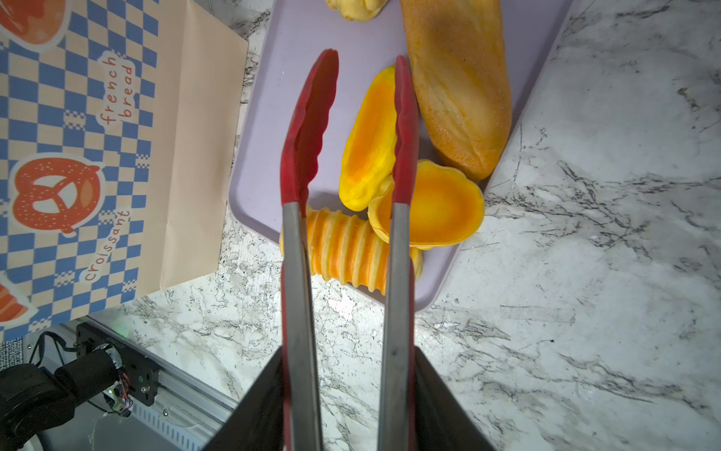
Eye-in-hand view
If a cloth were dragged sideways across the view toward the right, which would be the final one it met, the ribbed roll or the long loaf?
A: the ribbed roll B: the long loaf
B: the long loaf
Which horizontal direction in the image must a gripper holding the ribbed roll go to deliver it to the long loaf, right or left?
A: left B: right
B: right
